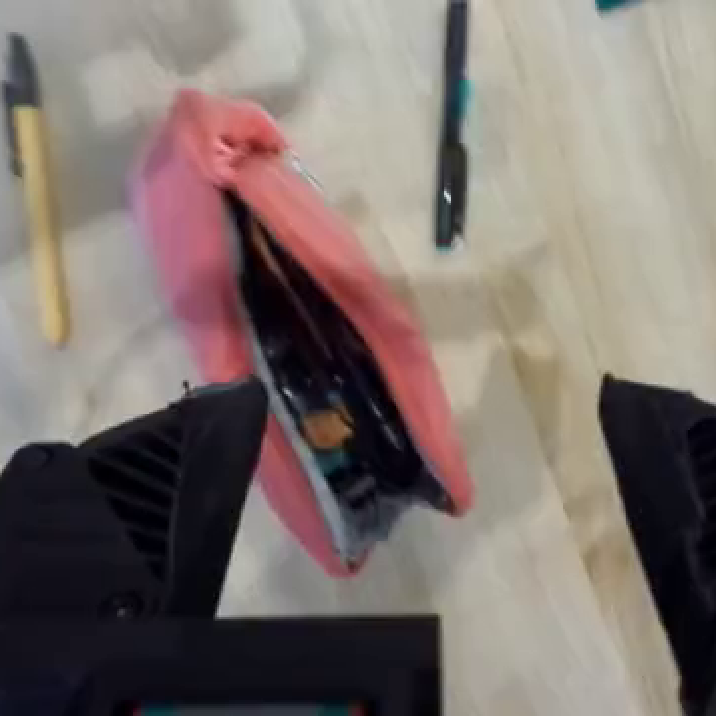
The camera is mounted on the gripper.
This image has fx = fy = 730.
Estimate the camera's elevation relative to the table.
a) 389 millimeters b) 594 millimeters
a) 389 millimeters
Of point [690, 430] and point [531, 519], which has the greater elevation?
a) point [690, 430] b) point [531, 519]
a) point [690, 430]
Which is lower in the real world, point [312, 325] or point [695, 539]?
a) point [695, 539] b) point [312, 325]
b) point [312, 325]
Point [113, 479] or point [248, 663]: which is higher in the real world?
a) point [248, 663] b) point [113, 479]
a) point [248, 663]
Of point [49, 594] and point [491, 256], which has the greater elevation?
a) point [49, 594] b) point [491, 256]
a) point [49, 594]
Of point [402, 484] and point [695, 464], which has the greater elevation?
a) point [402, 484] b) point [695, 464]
b) point [695, 464]
